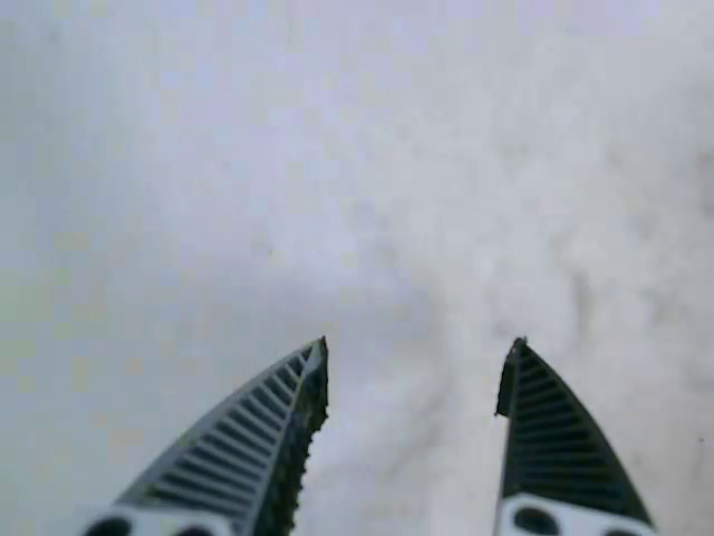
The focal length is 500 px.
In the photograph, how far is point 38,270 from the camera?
152mm

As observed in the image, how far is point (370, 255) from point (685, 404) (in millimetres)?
99

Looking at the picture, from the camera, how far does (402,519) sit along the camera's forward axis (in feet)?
0.499

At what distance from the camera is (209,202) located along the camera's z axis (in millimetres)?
146

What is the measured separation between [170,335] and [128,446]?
3.8 cm

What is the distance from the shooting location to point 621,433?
0.476 feet

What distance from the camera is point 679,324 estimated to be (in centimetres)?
14.1

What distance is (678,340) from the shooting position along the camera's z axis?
0.464 feet

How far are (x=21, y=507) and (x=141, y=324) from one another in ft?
0.243

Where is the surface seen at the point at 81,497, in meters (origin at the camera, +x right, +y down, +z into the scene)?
(-0.086, 0.071, 0.159)

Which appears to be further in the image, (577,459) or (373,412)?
(373,412)

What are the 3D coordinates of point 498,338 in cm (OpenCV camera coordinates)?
(4.1, 2.0, 14.5)

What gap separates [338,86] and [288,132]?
0.019 meters

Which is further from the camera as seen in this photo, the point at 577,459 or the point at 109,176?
the point at 109,176

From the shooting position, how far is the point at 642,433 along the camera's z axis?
0.475 ft

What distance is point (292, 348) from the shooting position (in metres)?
0.150

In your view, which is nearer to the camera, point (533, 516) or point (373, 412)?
point (533, 516)

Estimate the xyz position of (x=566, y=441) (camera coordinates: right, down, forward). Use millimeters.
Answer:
(38, 31, 91)

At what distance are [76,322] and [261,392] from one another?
8.2cm

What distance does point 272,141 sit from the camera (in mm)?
143
